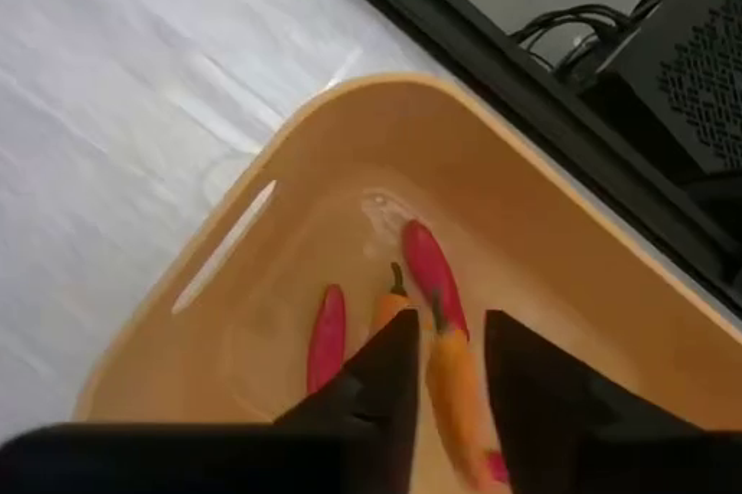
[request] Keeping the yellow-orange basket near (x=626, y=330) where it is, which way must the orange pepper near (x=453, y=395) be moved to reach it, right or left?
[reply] right
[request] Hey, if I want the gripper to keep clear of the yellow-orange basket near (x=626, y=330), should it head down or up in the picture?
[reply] up
